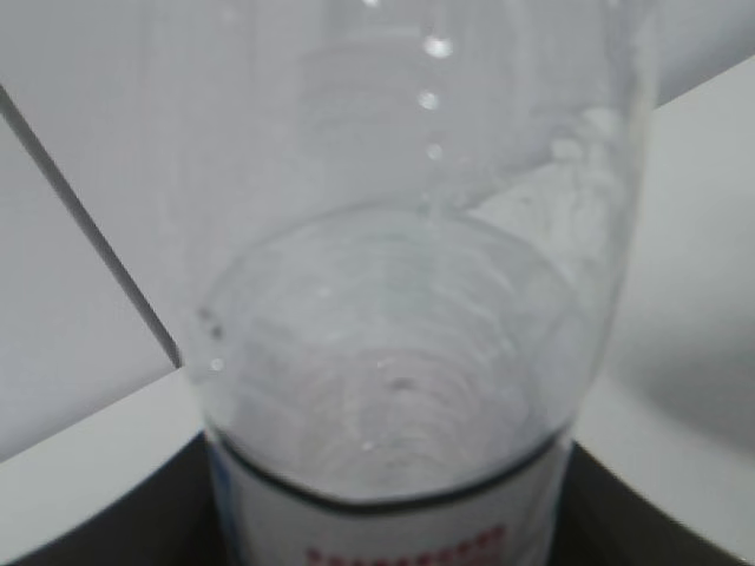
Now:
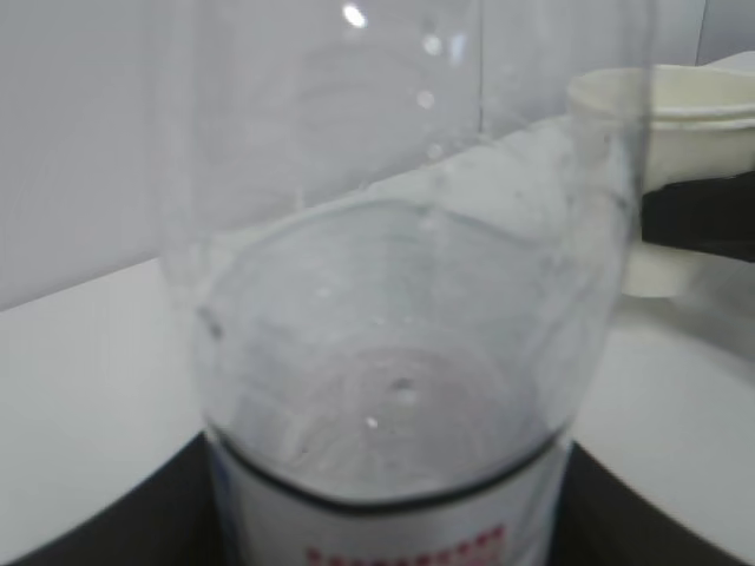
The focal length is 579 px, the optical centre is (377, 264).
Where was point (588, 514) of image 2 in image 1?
on the gripper
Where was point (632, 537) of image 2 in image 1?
on the gripper
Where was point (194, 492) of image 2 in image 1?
on the gripper
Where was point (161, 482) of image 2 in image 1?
on the gripper
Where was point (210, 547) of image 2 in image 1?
on the gripper
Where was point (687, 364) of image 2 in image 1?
out of view
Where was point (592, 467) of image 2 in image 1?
on the gripper
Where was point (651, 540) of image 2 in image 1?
on the gripper
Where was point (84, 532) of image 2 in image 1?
on the gripper
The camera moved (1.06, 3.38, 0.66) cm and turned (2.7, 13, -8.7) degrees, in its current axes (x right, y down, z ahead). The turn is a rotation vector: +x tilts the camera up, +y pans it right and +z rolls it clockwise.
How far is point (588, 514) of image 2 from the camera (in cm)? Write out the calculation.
Match in image 1: it moves with the camera, so can't triangulate
Depth ≈ 7.7 cm
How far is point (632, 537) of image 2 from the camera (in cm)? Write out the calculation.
Match in image 1: it moves with the camera, so can't triangulate
Depth ≈ 7.2 cm
